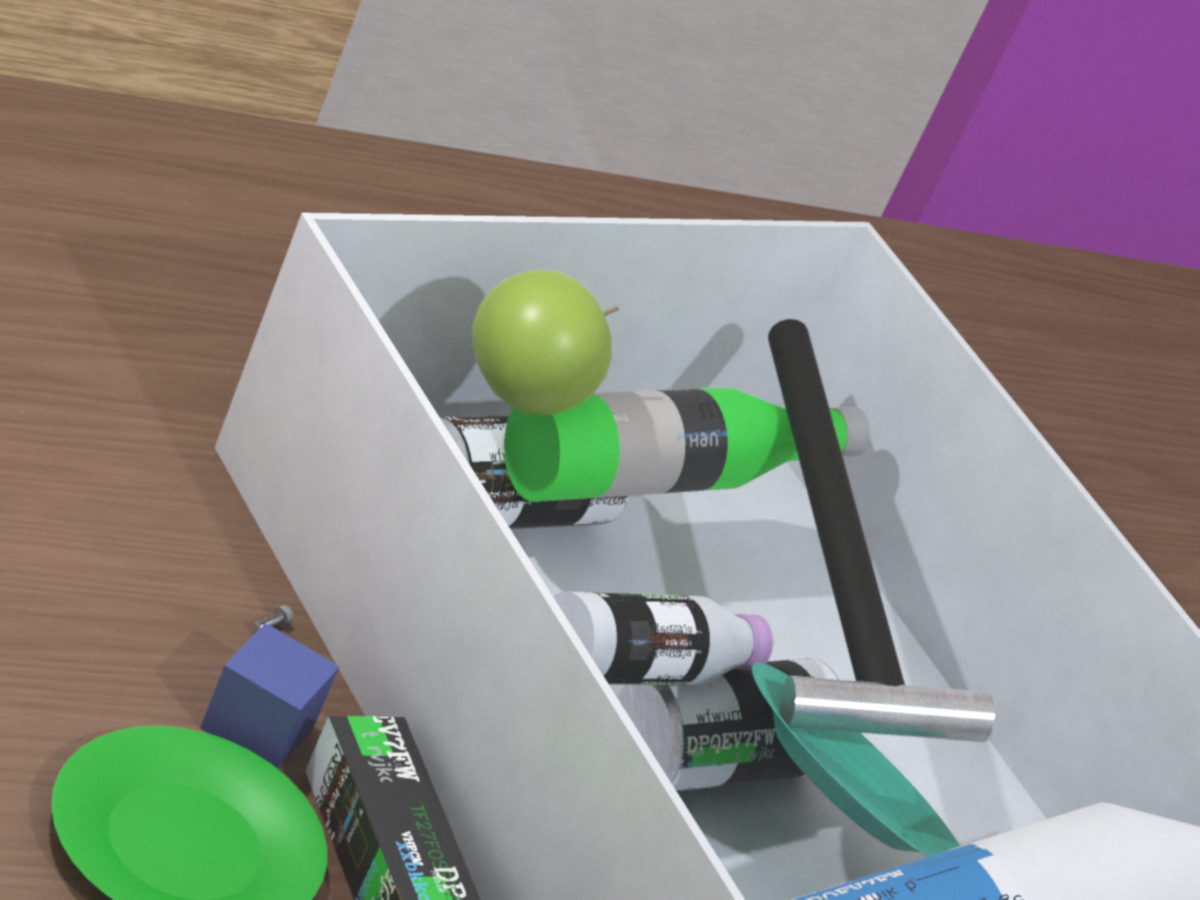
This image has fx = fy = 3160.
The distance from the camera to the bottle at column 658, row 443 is 180 cm.
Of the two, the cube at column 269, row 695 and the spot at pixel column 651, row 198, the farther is the spot at pixel column 651, row 198.
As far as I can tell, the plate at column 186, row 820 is 158 cm from the camera.
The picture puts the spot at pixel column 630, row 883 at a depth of 149 cm.
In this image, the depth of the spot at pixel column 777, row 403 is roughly 204 cm.
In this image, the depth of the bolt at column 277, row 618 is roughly 172 cm.
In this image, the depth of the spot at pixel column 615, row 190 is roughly 223 cm.
